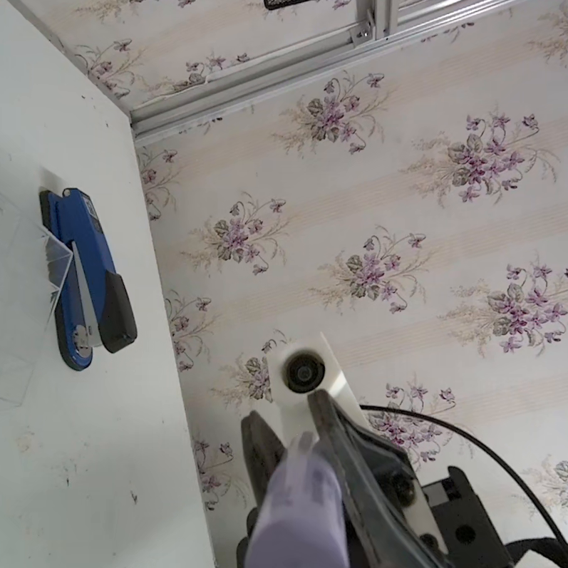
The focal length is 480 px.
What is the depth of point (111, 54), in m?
0.644
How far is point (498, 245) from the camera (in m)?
0.692
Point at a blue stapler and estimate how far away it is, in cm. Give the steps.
Position in the image: (93, 313)
Endpoints: (78, 189), (98, 342)
Size in pixels = sqrt((98 - 78)**2 + (342 - 189)**2) = 154 px
Actual size ~ 13.5 cm
Depth = focal length * actual size / size in pixels = 480 * 13.5 / 154 = 42.1 cm
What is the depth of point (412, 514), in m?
0.172
